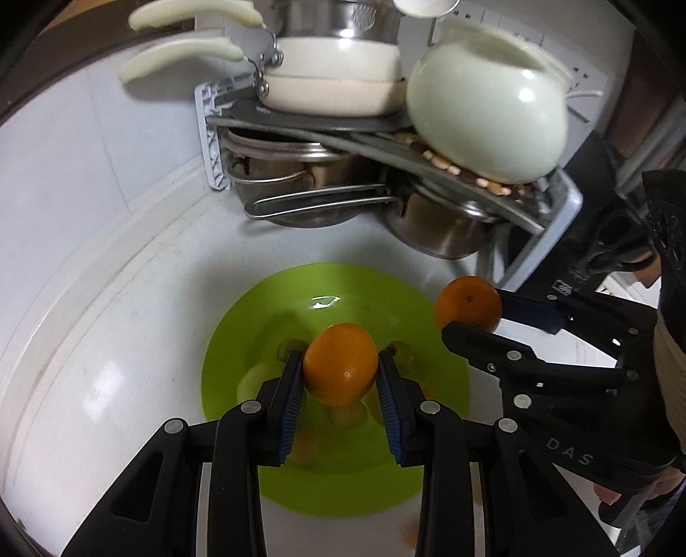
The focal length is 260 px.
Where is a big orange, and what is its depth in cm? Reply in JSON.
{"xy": [341, 360], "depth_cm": 10.0}
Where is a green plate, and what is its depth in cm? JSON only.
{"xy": [353, 478], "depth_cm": 15.5}
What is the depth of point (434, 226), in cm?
27.4
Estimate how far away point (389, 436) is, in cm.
7.6
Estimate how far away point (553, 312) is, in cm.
11.6
